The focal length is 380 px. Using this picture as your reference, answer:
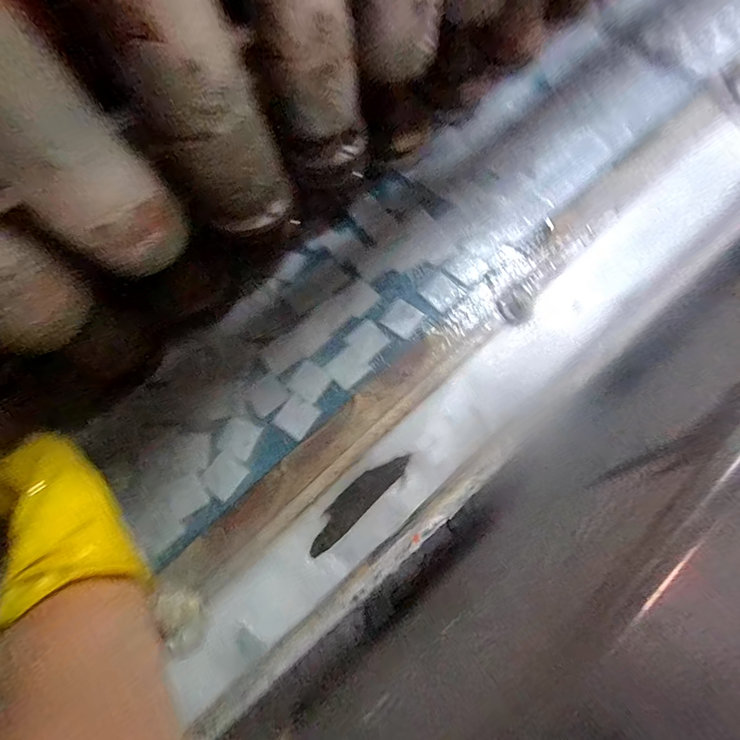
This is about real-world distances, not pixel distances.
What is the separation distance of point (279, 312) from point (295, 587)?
0.360 m

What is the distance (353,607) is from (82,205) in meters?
0.432

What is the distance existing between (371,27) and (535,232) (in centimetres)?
32.6

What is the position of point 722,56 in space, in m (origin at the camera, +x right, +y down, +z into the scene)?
(0.531, -0.472, 0.579)

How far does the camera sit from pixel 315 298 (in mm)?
556

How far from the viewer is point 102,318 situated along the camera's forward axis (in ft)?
1.643

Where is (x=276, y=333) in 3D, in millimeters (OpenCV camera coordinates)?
(-132, -51, 543)

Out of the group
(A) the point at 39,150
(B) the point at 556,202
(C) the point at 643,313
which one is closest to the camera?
(A) the point at 39,150

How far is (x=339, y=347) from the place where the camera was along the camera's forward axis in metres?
0.537

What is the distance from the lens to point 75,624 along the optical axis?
0.804 feet

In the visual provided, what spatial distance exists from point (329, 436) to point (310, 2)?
1.453 feet

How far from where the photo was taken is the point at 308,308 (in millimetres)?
553

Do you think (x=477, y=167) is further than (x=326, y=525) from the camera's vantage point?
Yes

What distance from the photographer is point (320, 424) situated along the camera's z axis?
511mm

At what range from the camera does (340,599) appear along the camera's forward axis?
352mm

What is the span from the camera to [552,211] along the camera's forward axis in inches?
22.05

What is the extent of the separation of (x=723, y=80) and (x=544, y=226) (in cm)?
36.4

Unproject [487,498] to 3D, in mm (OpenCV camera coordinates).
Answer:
(152, 167, 497)

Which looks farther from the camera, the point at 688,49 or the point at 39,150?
the point at 688,49

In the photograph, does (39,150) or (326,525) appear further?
(326,525)

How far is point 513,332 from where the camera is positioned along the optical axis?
0.534 metres

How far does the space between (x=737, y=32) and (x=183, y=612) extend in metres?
1.105

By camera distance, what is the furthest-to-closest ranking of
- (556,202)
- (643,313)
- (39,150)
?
1. (556,202)
2. (643,313)
3. (39,150)
